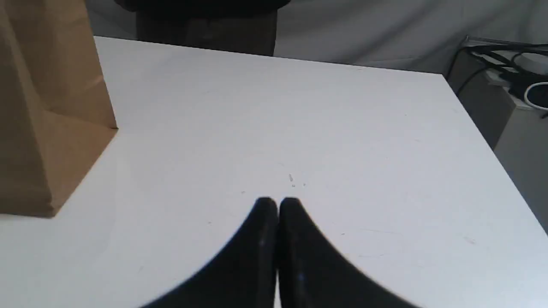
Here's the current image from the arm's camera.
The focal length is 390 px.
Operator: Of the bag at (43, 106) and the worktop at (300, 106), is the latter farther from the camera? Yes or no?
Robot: yes
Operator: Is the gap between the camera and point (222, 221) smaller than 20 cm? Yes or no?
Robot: no
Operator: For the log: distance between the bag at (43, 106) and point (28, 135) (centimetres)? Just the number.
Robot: 4.1
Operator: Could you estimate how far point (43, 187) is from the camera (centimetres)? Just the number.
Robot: 29.4
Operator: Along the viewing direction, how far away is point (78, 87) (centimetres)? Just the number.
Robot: 32.8
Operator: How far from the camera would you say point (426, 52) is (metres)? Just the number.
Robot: 1.119
